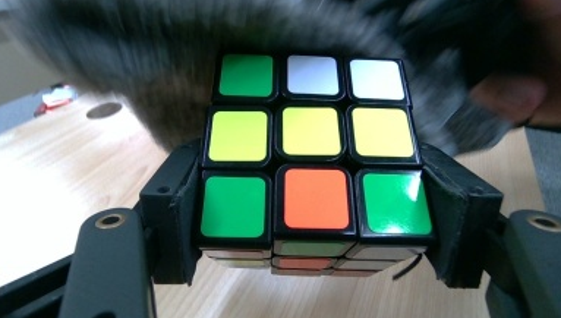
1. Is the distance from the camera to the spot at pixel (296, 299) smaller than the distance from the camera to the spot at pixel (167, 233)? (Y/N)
N
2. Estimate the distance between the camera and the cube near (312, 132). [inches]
about 3.5 inches
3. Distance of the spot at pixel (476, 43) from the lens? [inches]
about 5.1 inches
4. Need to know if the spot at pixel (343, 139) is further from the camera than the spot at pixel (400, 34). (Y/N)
N
